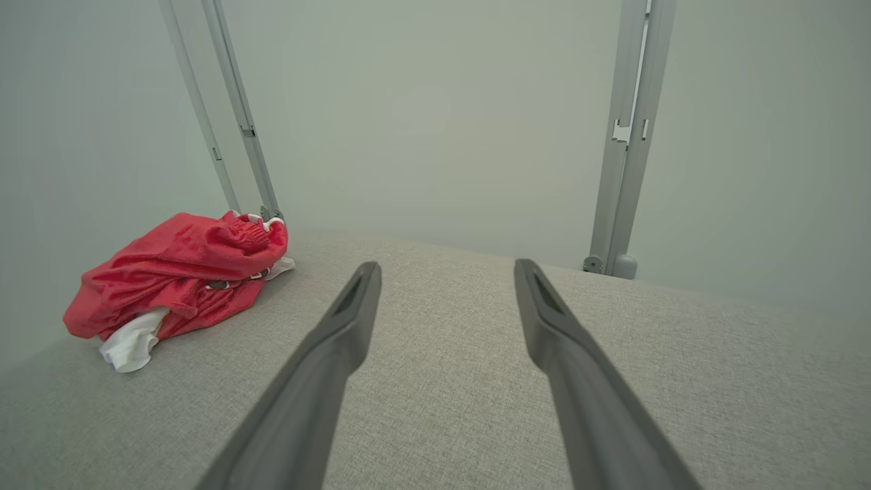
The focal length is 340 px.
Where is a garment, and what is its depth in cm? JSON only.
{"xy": [201, 250], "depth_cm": 32.8}
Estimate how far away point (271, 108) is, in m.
0.933
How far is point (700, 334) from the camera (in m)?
0.292
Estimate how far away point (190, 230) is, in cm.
33.3
